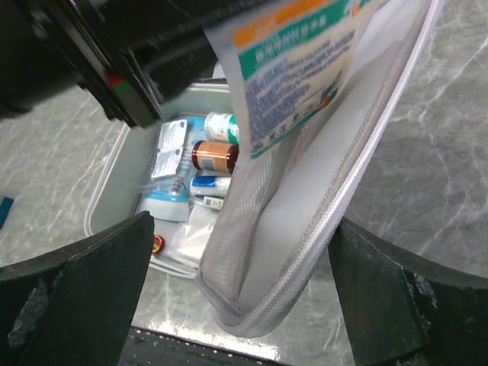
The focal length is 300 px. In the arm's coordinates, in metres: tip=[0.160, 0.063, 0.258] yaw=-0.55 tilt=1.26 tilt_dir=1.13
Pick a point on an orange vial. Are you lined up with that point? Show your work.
Orange vial: pixel (217, 156)
Where the gripper would land if lowered straight down: (318, 265)
Gap right in the image ≈ -0.120 m
Gap up in the image ≈ 0.147 m
Image right, in the arm's axes = (cos(yaw), sin(yaw)) = (cos(-0.55), sin(-0.55)) = (0.853, -0.523)
Image up, in the arm's axes = (-sin(yaw), cos(yaw)) = (0.523, 0.853)
Move = gap right × image right + gap up × image up = -0.120 × (0.853, -0.523) + 0.147 × (0.523, 0.853) = (-0.025, 0.188) m
Target = tip + move = (0.160, 0.063) + (-0.025, 0.188) = (0.135, 0.251) m
Length of the move = √((-0.025)² + 0.188²) = 0.190 m
Lined up (within 0.02 m)? 0.190 ≥ 0.02, so no
